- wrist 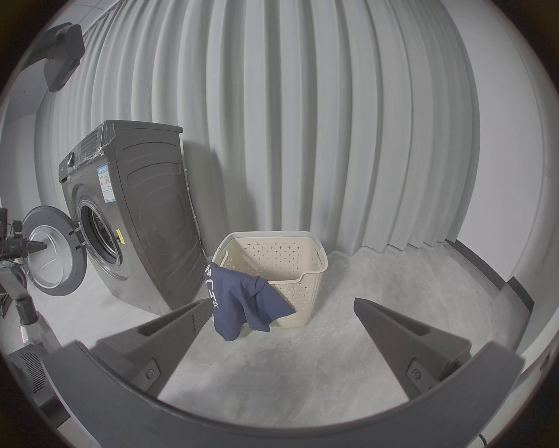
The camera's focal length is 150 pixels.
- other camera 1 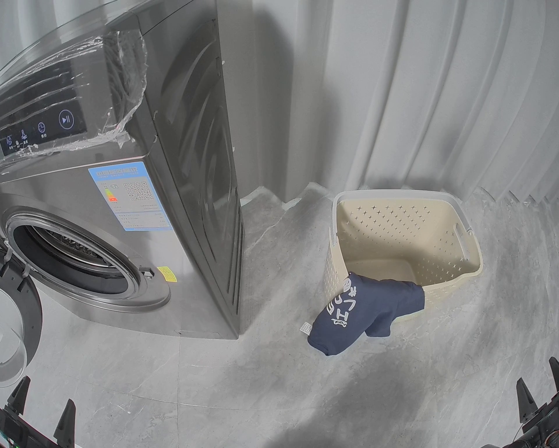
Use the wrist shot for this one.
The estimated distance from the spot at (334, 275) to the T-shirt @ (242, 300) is 0.654 m.
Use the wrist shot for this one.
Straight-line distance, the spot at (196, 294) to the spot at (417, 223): 1.633 m.
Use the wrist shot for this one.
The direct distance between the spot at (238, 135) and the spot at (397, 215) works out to 1.201 m.
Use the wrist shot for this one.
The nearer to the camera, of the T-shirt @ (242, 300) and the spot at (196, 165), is the T-shirt @ (242, 300).
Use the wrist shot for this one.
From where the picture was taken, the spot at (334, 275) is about 0.874 m away.
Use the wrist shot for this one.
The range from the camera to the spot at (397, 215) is 0.952 m.
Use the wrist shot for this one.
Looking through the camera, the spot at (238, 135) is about 0.741 m away.
